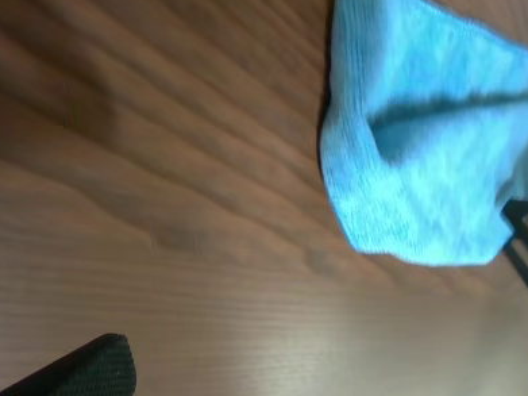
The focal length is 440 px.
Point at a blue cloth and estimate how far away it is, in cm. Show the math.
Position in the image: (450, 120)
Endpoints: (364, 252), (481, 25)
Size in pixels = √((481 - 364)² + (252 - 25)²) = 255 px
True size ≈ 14.8 cm
Distance from the camera = focal length × true size / size in pixels = 440 × 14.8 / 255 = 25.5 cm
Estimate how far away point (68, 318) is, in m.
0.144
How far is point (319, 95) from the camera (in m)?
0.190
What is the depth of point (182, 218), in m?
0.162
